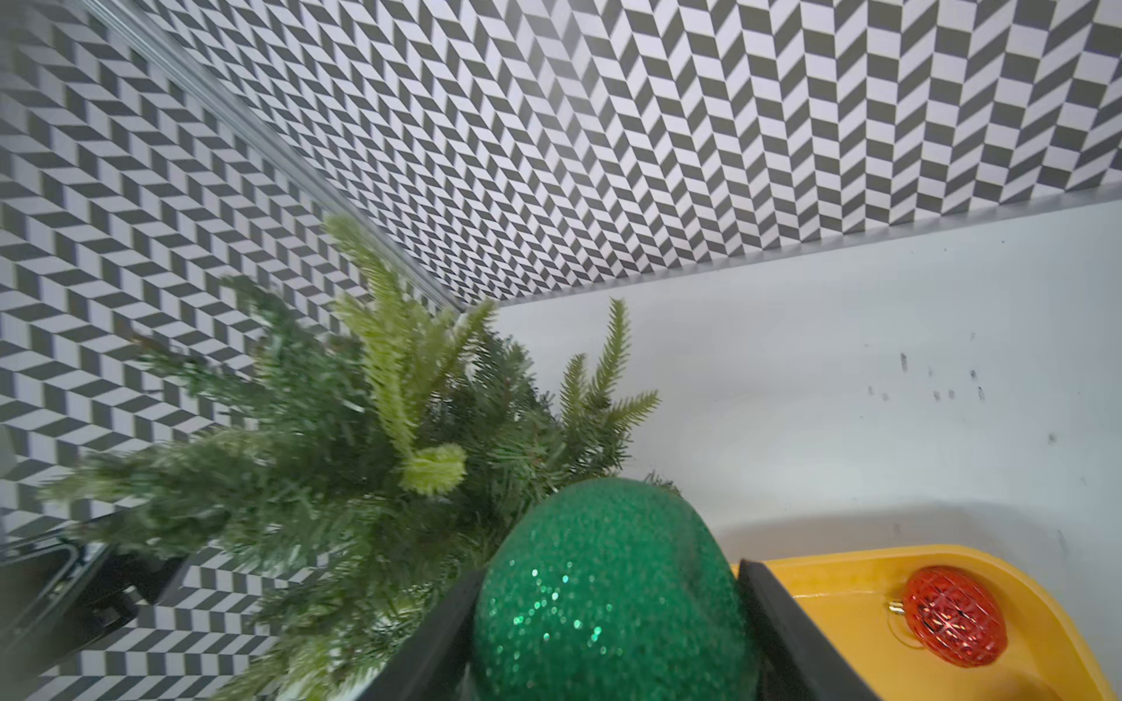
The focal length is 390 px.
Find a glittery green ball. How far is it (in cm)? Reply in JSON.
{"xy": [609, 614], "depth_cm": 6.7}
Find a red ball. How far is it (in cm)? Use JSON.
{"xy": [956, 621], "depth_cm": 26.2}
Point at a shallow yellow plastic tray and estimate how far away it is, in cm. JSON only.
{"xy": [843, 587], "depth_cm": 31.6}
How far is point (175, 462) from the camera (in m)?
0.137
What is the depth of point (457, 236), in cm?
70.6
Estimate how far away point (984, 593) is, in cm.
26.4
